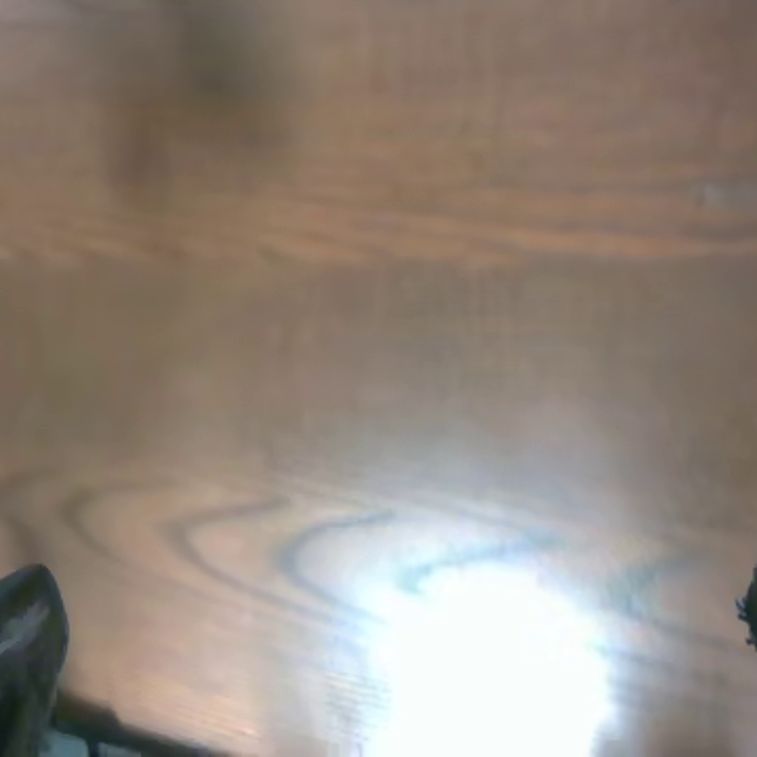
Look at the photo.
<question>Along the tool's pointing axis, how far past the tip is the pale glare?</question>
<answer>It's 26.5 cm.</answer>
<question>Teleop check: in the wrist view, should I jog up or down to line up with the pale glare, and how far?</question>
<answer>29.5 cm down in the wrist view.</answer>
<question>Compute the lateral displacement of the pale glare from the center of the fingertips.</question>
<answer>Something like 6.7 cm right.</answer>
